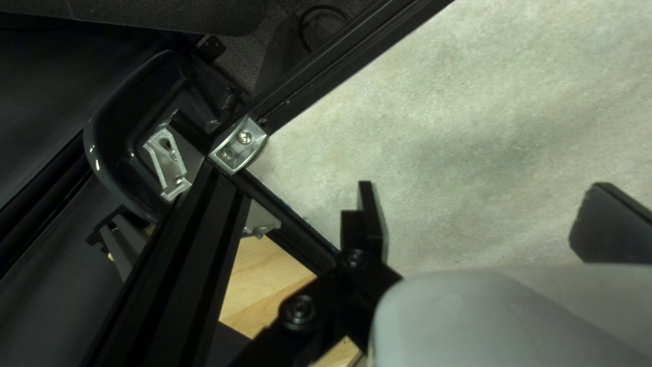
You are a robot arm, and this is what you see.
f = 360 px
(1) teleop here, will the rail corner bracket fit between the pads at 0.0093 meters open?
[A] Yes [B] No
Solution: [B] No
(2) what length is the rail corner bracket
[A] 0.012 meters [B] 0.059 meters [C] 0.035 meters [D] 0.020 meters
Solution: [C] 0.035 meters
